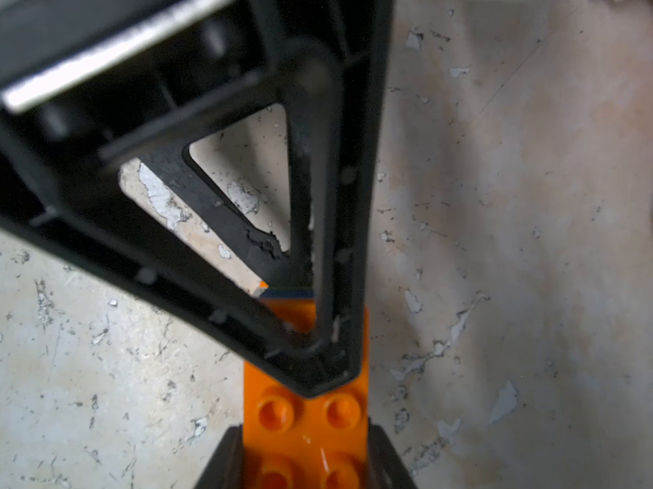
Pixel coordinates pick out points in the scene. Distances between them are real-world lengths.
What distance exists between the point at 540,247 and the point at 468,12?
10.6 cm

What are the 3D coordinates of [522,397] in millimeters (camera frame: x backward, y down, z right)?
(-166, 68, 91)

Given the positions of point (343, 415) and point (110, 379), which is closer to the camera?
point (343, 415)

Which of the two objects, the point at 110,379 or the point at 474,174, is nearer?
the point at 110,379

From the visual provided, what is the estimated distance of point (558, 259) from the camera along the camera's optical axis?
0.554 ft

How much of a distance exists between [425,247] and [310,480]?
0.110m

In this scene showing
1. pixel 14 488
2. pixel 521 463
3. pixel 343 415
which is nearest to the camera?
pixel 343 415

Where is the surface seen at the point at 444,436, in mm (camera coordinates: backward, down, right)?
(-161, 84, 54)

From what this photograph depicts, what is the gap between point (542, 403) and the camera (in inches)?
6.61

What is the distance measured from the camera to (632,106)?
174 millimetres

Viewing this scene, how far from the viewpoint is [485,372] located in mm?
164

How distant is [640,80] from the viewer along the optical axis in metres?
0.175

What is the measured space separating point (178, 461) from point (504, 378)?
6.04 inches

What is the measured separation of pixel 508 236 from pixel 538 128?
0.158 feet

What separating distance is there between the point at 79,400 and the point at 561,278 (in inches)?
8.87

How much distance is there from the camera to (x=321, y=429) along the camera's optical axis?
75 millimetres

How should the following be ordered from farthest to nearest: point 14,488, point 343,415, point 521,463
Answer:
point 521,463
point 14,488
point 343,415

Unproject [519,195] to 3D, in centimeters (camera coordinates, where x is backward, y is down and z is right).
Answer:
(-16.6, -2.1, 8.8)

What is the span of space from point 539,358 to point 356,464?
0.131 m

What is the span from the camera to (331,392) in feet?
0.251

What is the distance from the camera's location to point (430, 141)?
15.9 cm

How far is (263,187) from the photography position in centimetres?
14.7
